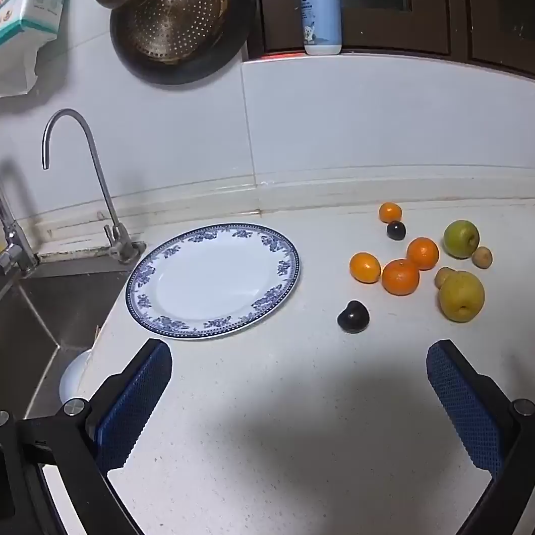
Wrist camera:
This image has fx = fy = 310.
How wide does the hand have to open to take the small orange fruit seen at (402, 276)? 1.6 inches
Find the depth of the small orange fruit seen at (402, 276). 12.3 inches
